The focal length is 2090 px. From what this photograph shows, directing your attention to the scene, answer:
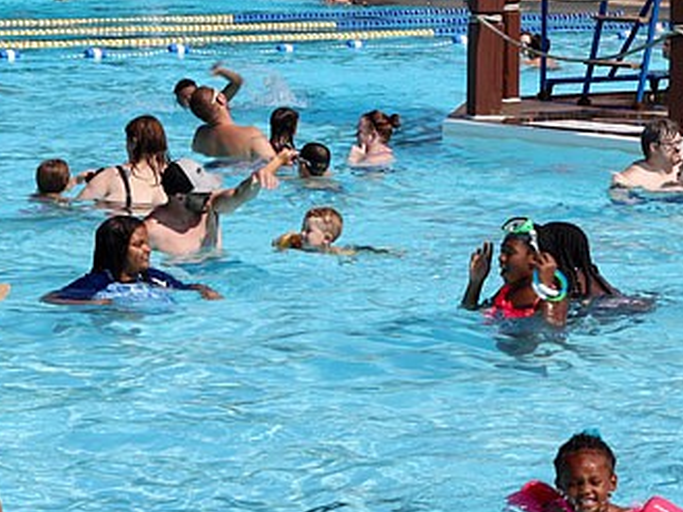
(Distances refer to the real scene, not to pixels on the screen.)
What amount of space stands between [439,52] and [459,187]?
10.6 meters

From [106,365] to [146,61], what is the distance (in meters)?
14.9

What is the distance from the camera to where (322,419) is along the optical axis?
912 cm

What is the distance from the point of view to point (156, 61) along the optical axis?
24579 mm

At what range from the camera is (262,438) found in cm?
880

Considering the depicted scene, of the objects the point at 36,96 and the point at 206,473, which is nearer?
the point at 206,473

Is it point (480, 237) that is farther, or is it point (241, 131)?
point (241, 131)

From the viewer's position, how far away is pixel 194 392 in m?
9.50

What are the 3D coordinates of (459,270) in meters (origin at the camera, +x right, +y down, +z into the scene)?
(0.69, 0.09, 12.22)

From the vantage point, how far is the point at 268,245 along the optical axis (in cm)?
1304

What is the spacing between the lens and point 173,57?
24.9 meters

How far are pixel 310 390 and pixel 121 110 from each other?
11150 mm

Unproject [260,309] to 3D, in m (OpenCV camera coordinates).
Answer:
(-0.44, 0.29, 11.24)

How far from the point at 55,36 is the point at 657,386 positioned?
17565 millimetres

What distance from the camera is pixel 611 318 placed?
1074cm

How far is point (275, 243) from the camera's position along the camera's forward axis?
42.3 feet

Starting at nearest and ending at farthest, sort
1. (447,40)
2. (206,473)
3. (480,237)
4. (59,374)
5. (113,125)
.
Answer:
1. (206,473)
2. (59,374)
3. (480,237)
4. (113,125)
5. (447,40)

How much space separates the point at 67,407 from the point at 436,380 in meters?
1.72

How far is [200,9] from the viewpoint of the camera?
30.5 meters

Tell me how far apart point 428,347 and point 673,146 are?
445 centimetres

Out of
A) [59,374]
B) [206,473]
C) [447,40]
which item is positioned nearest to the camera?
[206,473]

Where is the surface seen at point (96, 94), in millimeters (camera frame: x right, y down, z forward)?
(-2527, -1670, 21568)
